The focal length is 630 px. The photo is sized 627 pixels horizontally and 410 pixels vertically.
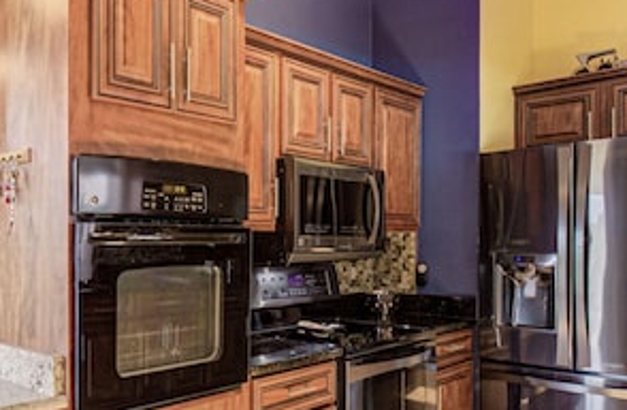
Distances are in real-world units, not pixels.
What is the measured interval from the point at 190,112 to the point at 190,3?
1.20 feet

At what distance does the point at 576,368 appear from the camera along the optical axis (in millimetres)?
3431

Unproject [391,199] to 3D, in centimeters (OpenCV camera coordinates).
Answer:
(41, -2, 379)

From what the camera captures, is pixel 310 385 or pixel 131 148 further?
pixel 310 385

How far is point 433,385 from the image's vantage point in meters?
3.21

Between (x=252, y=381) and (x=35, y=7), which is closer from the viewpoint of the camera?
(x=35, y=7)

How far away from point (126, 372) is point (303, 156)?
5.28ft

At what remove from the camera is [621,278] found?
11.1ft

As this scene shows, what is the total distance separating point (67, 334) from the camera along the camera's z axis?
1639 mm

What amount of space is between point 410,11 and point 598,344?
7.27 ft

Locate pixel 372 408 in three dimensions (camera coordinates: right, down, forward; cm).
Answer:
(24, 90, 279)

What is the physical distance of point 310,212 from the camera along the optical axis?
306cm

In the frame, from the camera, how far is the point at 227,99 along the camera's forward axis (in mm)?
2269

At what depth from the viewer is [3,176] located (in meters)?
1.85

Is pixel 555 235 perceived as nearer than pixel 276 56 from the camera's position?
No

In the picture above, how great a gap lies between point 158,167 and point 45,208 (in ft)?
1.17

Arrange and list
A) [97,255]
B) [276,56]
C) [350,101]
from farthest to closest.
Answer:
[350,101], [276,56], [97,255]

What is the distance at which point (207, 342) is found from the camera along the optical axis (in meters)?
2.06

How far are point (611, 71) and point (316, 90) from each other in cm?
174

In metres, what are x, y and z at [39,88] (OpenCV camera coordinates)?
(-0.82, -0.35, 1.78)

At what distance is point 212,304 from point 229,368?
0.24m

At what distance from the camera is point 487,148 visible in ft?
12.9

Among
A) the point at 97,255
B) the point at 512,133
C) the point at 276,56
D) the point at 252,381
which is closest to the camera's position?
the point at 97,255
